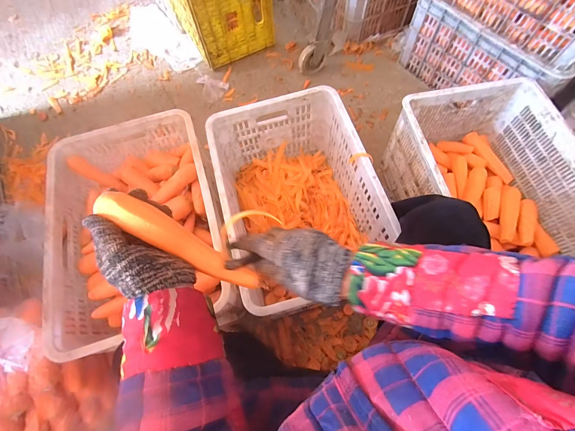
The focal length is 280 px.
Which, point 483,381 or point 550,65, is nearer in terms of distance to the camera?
point 483,381

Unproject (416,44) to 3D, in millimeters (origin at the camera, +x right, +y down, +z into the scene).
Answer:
(473, -624, 1041)

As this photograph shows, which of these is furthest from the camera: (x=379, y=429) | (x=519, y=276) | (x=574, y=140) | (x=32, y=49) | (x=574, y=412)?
(x=32, y=49)

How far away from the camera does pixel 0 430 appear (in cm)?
51.1

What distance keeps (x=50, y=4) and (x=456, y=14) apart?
186.1 cm

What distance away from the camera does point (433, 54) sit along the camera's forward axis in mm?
1011

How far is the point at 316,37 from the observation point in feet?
3.298

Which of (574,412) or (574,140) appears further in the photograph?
(574,140)

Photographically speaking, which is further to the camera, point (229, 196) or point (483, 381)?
point (229, 196)

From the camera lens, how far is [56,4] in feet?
4.713

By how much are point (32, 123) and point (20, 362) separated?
1.026 meters

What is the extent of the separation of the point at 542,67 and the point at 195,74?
116.3cm

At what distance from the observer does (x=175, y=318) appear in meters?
0.265

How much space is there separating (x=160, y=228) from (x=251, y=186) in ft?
1.929

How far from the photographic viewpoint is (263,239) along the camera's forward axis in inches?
12.66

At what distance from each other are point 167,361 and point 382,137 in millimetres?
970

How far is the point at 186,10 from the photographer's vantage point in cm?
101.5

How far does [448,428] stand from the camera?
6.68 inches

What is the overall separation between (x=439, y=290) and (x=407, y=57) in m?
1.127

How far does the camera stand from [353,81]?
112.5cm

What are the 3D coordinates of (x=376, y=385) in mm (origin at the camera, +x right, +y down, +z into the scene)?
(68, 129, 216)

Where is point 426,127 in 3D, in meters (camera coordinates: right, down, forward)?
(0.417, -0.264, 0.855)

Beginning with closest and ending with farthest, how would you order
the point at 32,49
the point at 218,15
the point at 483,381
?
the point at 483,381
the point at 218,15
the point at 32,49
